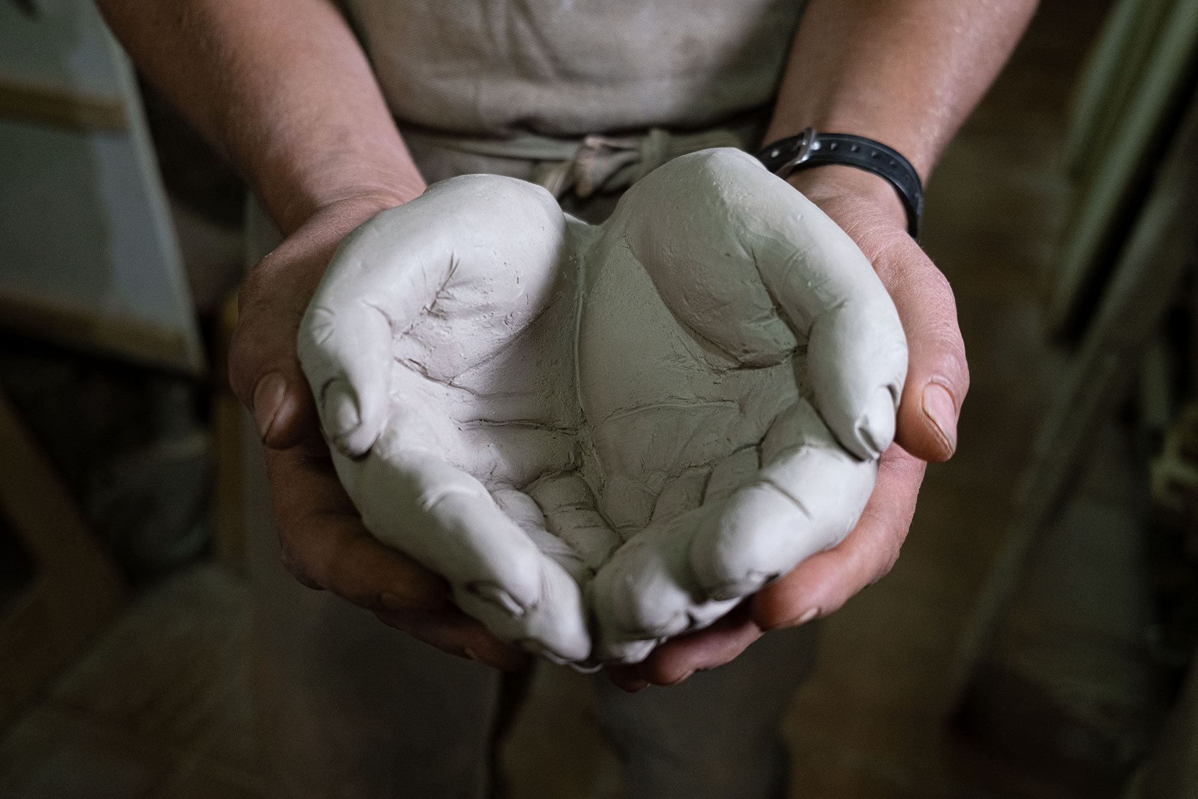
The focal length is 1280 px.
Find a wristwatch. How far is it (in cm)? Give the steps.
Position in the image: (852, 157)
Edge pixels: (762, 148), (922, 187)
Apparent size = sqrt((922 - 762)**2 + (187 - 148)**2) = 165 px
Actual size ~ 7.0 cm
Depth = focal length * actual size / apparent size = 1280 * 7.0 / 165 = 54.3 cm
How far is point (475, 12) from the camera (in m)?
0.549
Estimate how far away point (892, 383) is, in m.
0.441
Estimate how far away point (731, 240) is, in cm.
46.9
